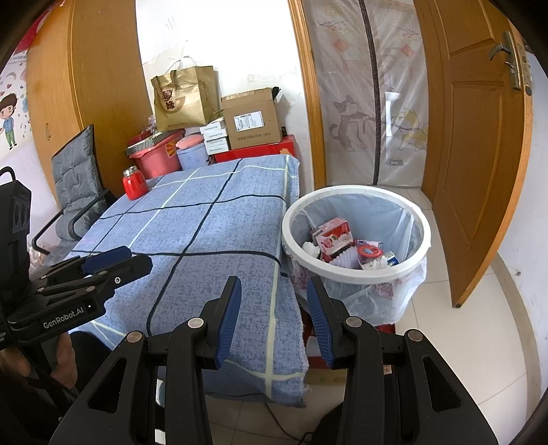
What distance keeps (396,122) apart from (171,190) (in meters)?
1.359

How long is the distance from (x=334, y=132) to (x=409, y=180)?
67.3cm

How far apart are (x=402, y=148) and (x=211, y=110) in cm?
123.0

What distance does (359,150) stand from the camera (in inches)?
49.85

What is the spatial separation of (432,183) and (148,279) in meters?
1.527

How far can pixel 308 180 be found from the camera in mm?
1181

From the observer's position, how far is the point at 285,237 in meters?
0.307

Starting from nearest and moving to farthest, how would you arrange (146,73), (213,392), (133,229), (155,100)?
(213,392) < (133,229) < (155,100) < (146,73)

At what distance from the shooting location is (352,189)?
1.315ft

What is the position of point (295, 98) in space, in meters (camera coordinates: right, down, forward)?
(0.117, -0.666, 0.909)

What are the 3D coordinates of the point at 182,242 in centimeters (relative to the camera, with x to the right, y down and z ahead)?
(-15.6, 2.2, 34.3)

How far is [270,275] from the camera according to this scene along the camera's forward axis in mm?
265

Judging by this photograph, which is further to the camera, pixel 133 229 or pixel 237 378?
pixel 133 229

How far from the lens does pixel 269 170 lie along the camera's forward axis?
21.12 inches

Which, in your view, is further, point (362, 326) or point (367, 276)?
point (367, 276)

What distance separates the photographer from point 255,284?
249mm

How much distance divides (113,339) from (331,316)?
31.9 centimetres

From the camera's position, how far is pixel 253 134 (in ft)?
2.965

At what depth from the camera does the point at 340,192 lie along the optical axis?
407 mm

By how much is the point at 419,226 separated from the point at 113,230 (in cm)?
67.6

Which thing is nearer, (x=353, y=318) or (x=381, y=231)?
(x=353, y=318)

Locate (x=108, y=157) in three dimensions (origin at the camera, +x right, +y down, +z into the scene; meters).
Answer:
(-0.812, -0.364, 0.769)

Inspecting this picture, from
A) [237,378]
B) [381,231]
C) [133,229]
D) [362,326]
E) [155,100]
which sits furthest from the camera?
[155,100]
